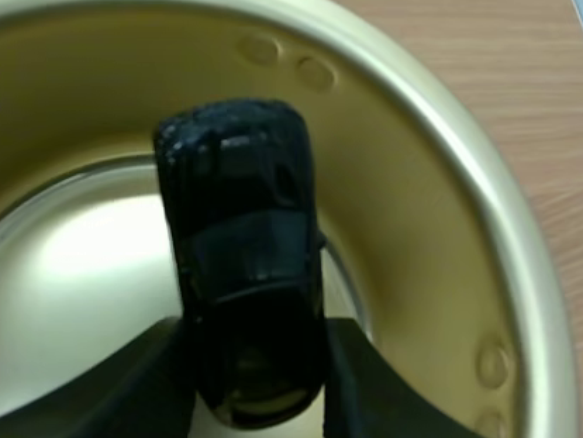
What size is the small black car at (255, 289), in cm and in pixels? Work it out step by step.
True size ≈ 6.6 cm
Endpoints: (224, 102), (278, 423)
Apparent size = √((278 - 224)² + (423 - 102)²) = 326 px
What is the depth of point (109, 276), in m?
0.158
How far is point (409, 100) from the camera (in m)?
0.126
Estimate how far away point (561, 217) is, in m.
0.214
